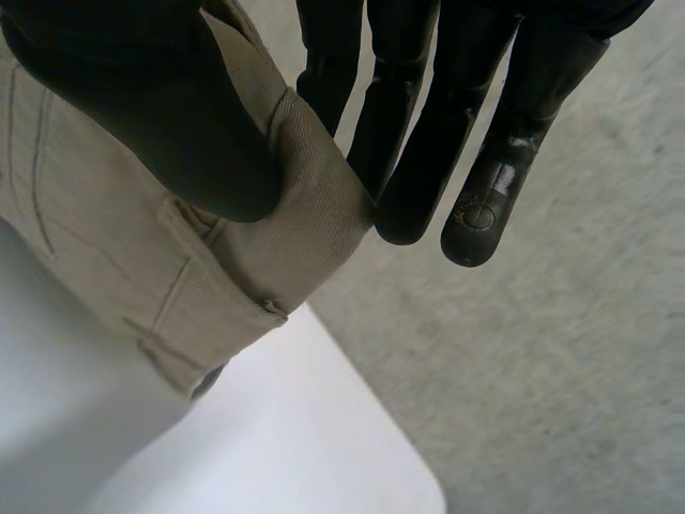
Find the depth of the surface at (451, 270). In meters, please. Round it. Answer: ~0.71 meters
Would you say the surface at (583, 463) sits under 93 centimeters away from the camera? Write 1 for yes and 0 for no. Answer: 1
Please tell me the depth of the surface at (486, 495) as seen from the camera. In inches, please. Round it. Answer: ~29 inches
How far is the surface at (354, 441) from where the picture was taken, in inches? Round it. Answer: ~24 inches
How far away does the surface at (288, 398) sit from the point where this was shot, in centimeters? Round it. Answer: ~56 centimeters
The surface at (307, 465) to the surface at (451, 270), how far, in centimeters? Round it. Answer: ~38 centimeters
